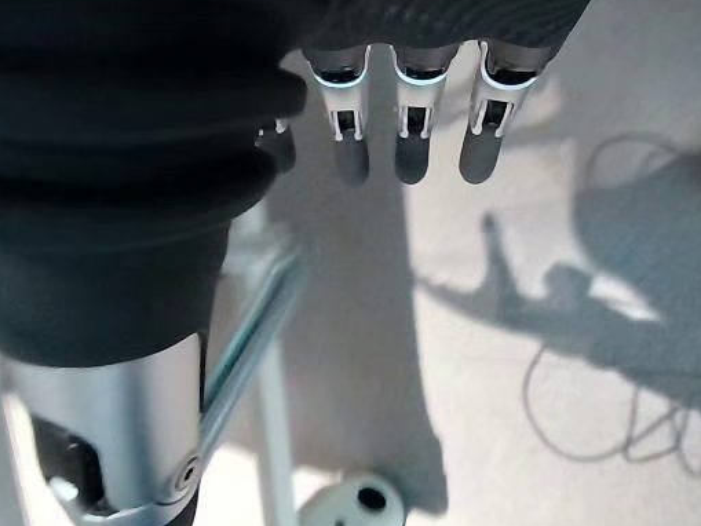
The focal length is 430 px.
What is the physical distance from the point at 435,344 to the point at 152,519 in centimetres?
49.2

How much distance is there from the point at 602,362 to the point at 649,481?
13.1 cm

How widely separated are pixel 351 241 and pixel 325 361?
0.182 metres

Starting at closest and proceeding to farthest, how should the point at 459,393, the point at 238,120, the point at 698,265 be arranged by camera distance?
1. the point at 238,120
2. the point at 698,265
3. the point at 459,393

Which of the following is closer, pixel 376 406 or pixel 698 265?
pixel 698 265

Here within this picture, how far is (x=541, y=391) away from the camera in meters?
0.493

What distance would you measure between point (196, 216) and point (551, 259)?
475 mm

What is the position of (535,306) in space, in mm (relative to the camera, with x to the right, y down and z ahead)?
(209, 49, 488)

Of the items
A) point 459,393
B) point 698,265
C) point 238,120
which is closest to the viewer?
point 238,120

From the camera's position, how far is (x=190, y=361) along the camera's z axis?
3.20 inches

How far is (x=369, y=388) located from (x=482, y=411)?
15.5cm

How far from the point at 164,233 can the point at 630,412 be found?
0.526 m

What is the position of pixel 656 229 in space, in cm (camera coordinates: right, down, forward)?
(30.0, -3.3, 42.3)

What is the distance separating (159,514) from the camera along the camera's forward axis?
8.7cm

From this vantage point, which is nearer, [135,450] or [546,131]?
[135,450]

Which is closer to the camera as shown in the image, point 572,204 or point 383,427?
point 572,204

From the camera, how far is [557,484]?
1.618 feet

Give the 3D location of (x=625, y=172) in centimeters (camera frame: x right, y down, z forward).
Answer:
(27.3, -8.9, 43.0)

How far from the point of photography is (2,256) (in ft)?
0.191

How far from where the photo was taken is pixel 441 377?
554 millimetres

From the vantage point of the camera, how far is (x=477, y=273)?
0.514m

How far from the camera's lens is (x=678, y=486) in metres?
0.432

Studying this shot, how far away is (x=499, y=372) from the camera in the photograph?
0.516 m
